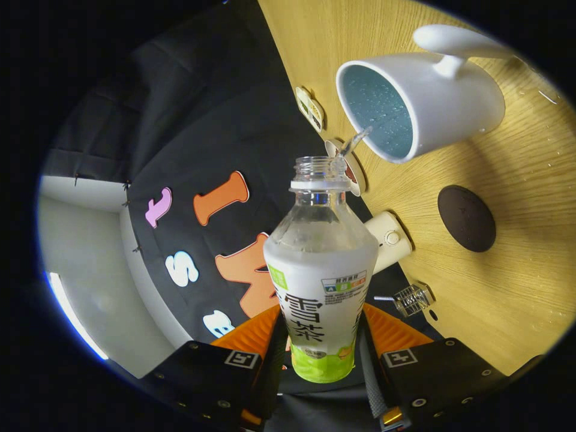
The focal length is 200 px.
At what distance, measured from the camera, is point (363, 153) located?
1.283 ft

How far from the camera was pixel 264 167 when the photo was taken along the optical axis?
792mm

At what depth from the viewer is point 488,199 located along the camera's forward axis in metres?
0.115

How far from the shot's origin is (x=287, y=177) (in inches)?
29.90

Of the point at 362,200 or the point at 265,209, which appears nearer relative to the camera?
the point at 362,200

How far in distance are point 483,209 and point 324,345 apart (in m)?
0.211

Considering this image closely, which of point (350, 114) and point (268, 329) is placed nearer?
point (268, 329)

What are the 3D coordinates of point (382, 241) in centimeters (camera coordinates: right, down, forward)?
(19.9, 6.2, 37.9)

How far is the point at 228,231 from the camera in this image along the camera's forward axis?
2.655 feet

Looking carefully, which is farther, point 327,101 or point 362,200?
point 362,200

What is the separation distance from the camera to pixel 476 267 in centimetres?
16.4

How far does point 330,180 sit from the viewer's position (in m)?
0.090

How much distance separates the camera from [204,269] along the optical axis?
84.1cm

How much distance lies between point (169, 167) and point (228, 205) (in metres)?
0.566

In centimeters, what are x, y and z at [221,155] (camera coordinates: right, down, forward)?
(-32.7, -33.1, 86.8)

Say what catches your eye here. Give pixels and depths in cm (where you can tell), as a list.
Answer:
- clear bottle (321, 270)
- wooden table (533, 239)
- small metal spring-like clip (411, 299): 40.1 cm
- white cup (449, 99): 5.9 cm
- dark round coaster (467, 218): 16.1 cm

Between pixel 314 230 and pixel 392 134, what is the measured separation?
0.100 meters

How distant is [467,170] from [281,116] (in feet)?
2.786
